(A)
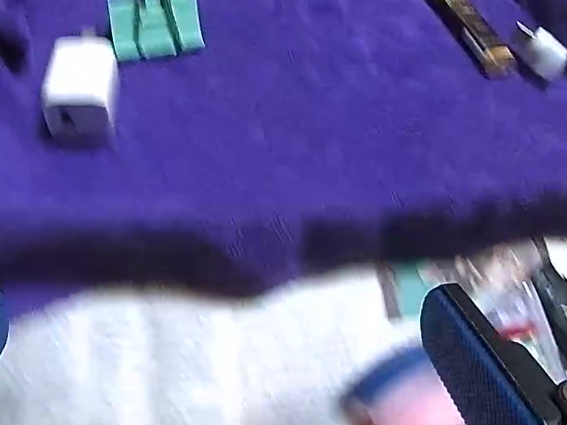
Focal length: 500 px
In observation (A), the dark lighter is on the right.
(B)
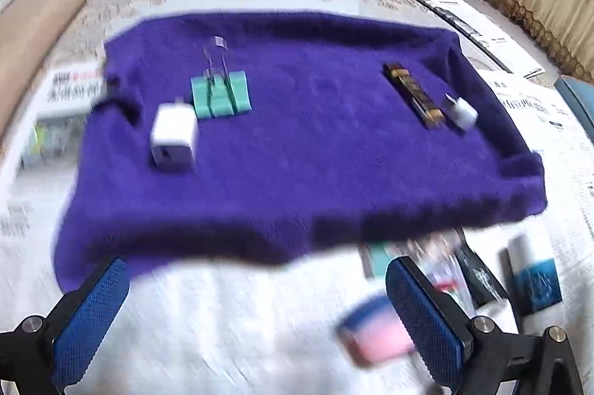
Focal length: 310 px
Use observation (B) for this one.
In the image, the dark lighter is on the right.
